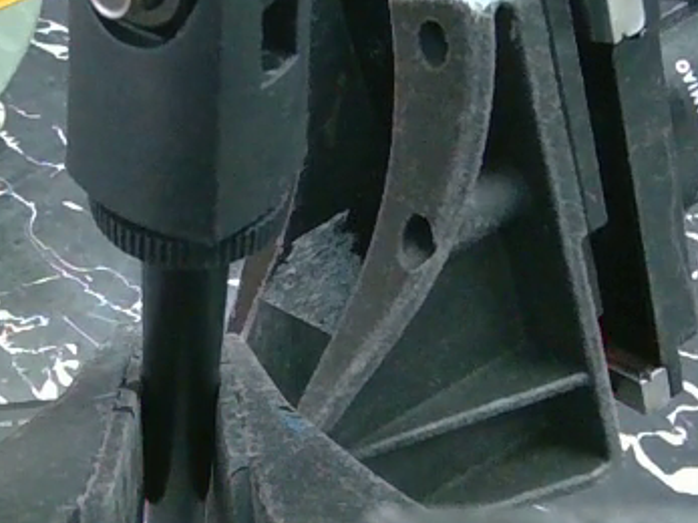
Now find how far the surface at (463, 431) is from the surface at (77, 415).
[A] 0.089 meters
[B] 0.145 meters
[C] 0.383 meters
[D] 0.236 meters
[A] 0.089 meters
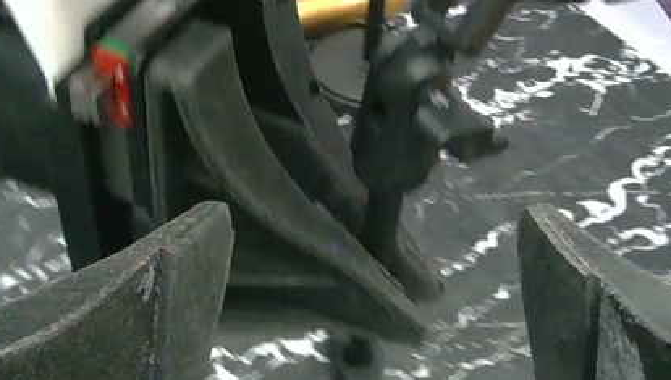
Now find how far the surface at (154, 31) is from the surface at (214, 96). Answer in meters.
0.020 meters
